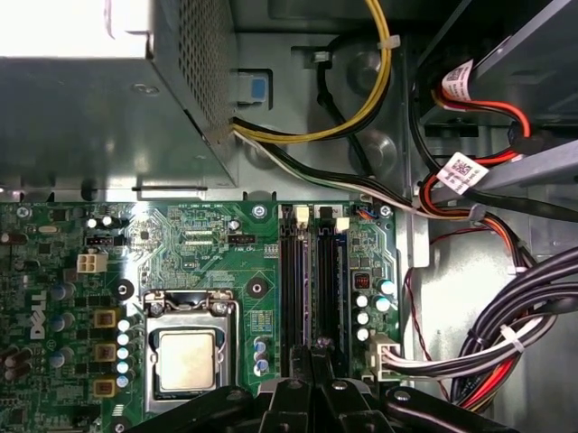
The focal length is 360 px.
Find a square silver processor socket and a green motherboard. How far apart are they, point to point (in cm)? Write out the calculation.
Square silver processor socket: pixel (185, 365), depth: about 19.3 cm
Green motherboard: pixel (143, 306), depth: about 19.6 cm
Offset in the image plane: about 4.0 cm
Depth offset = 19.6 - 19.3 = 0.3 cm
Total distance = sqrt(offset in the image plane^2 + depth offset^2) = sqrt(4.0^2 + 0.3^2) = 4.0 cm
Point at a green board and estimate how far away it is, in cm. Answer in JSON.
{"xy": [167, 245], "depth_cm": 20.3}
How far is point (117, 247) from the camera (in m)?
0.20
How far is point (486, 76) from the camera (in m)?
0.15
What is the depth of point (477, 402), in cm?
15.0
